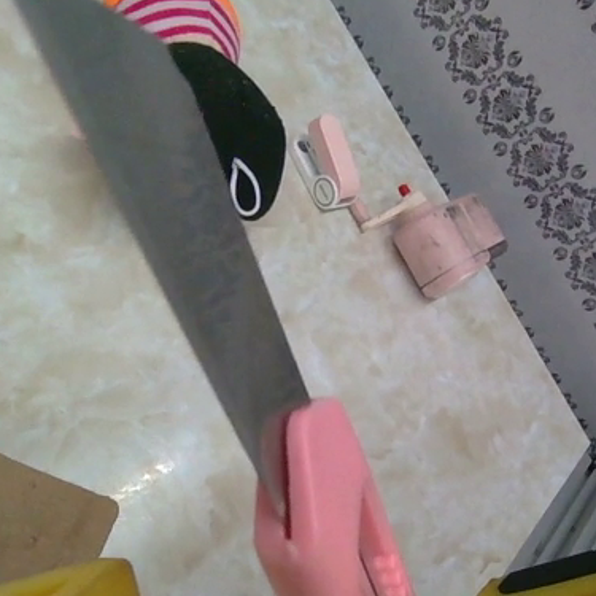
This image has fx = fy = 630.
Question: To bring the metal blade located at <129, 97> to the middle of the view, should the image content be dragged left or right?
Answer: right

Question: Would a gripper moving from the striped plush doll located at <185, 11> to the knife located at <326, 547> need to go rightward in the frame?
Answer: yes

Question: Towing the striped plush doll located at <185, 11> and the metal blade located at <129, 97> away from the lens together, is the striped plush doll located at <185, 11> the trailing one?
Answer: no

Question: To get the striped plush doll located at <185, 11> centred in the shot as soon as possible, should the camera turn left or right?
Answer: left

Question: If someone said the striped plush doll located at <185, 11> is farther from the camera than the knife located at <326, 547>, would they be right or wrong?
Answer: right

Question: If this photo were turned upside down, would the knife located at <326, 547> show up to the left or right of the metal blade located at <129, 97>?
Answer: left

